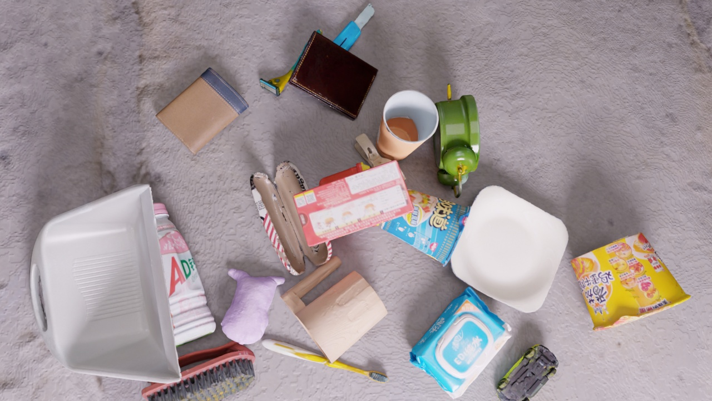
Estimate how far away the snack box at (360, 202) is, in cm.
70.0
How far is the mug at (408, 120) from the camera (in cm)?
76.1
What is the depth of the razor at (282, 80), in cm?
81.4
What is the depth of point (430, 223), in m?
0.71
